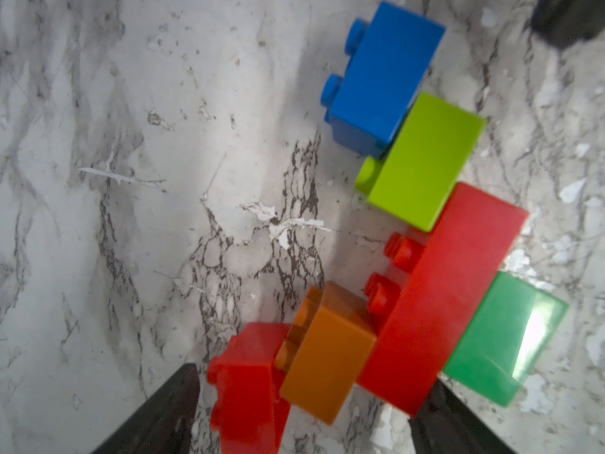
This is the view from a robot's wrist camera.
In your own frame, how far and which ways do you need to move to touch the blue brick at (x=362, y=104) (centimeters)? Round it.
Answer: 2 to the right / 8 up / 2 forward
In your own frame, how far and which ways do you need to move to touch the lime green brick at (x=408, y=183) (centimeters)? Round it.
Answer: 3 to the right / 7 up / 1 forward
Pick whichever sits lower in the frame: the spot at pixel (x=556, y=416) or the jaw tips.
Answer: the spot at pixel (x=556, y=416)
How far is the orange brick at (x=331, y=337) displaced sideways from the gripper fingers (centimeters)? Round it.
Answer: 1 to the right
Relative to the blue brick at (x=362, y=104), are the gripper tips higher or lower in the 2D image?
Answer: lower
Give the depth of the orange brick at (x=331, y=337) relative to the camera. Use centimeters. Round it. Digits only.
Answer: 8
